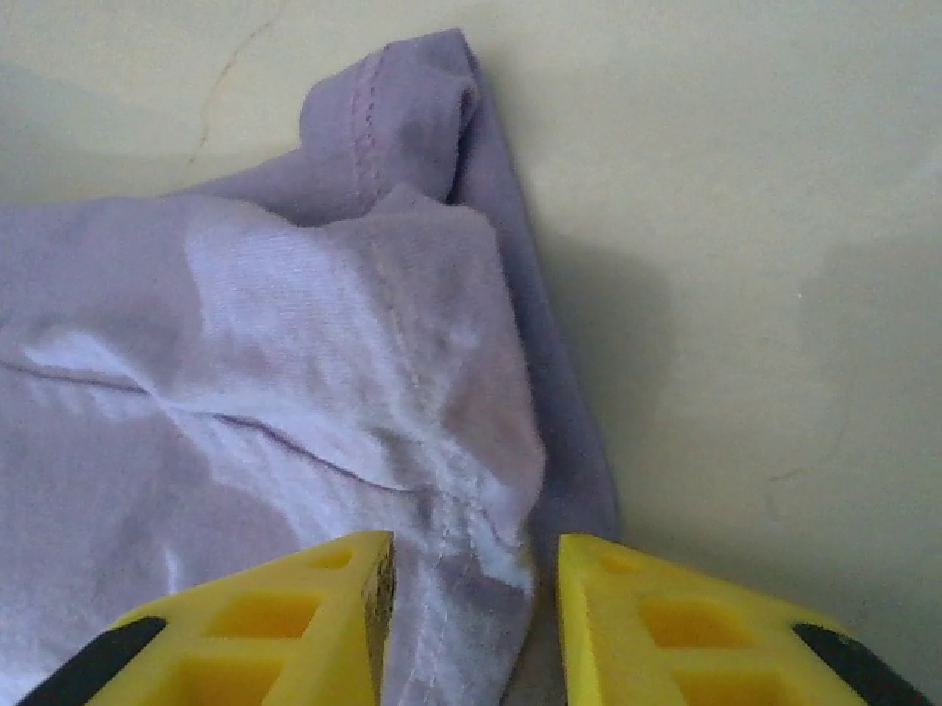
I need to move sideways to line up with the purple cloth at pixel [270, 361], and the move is 36 millimeters left.
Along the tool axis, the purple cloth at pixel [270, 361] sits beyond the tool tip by 19 millimeters.
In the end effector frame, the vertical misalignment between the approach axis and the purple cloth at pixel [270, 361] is 26 millimeters up.
